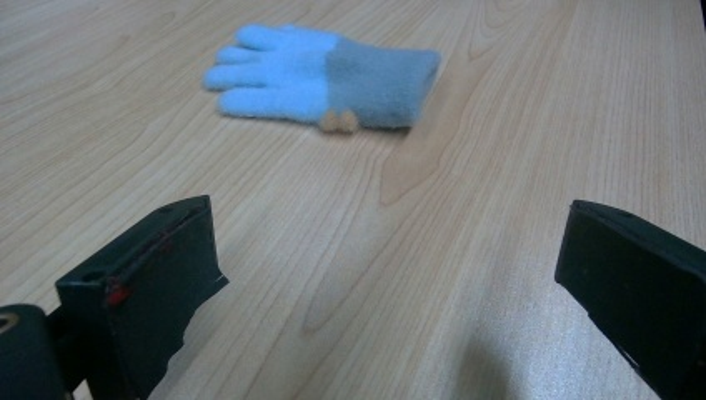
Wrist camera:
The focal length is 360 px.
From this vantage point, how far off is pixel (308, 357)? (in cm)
11.2 centimeters
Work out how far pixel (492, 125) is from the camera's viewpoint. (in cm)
18.1 centimeters
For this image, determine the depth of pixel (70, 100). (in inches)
8.0 inches
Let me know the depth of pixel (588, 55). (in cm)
22.3 centimeters
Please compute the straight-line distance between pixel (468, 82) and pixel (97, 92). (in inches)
8.4 inches
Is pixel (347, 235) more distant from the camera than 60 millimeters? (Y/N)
Y
